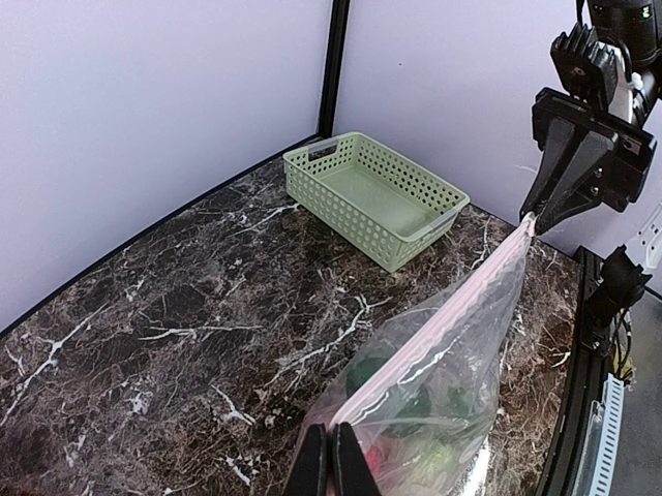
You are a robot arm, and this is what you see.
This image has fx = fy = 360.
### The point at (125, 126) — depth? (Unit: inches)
The depth is 18.4 inches.

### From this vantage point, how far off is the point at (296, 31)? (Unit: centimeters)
The camera is 66.5 centimeters from the point at (296, 31).

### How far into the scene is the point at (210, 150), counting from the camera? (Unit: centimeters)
Looks like 64.8 centimeters.

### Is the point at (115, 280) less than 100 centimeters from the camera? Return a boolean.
true

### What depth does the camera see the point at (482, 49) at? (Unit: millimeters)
I'd estimate 600 millimeters.

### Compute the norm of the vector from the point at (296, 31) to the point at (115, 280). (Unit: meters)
The distance is about 0.609 meters.

